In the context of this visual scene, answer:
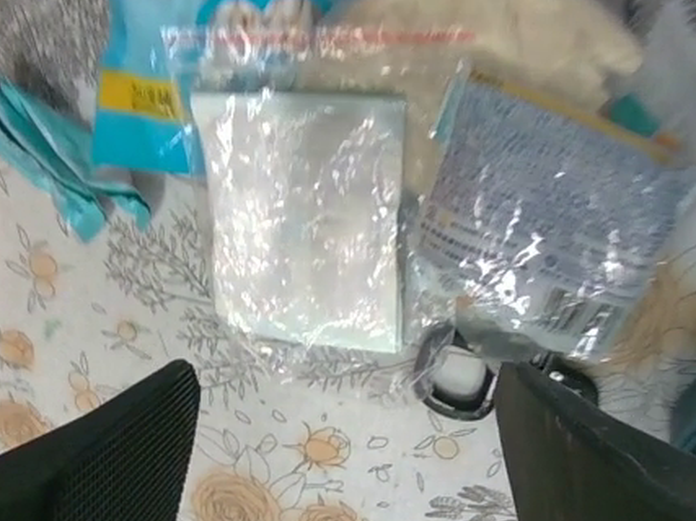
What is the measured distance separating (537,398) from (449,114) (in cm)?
11.4

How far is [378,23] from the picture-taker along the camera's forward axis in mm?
207

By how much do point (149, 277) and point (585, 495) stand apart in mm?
209

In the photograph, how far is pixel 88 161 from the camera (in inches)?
9.91

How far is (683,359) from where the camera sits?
223mm

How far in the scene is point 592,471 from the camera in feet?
0.29

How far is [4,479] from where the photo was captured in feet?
0.27

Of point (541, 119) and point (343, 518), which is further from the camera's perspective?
point (343, 518)

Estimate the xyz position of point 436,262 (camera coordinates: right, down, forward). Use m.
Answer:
(0.028, 0.001, 0.222)

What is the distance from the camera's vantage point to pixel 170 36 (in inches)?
8.86

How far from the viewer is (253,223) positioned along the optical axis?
0.24m

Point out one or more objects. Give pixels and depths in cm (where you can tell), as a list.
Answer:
- turquoise wrapper (44, 148): 25.6 cm
- light blue packet (191, 2): 22.1 cm
- clear shiny baggie (305, 214)

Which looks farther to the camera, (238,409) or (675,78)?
(238,409)

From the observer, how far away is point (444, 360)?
0.808 feet

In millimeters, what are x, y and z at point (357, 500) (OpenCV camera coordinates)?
(4, 95, 273)

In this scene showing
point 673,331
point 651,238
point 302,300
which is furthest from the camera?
point 302,300

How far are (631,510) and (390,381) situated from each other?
7.04 inches

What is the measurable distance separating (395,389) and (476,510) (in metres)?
0.06
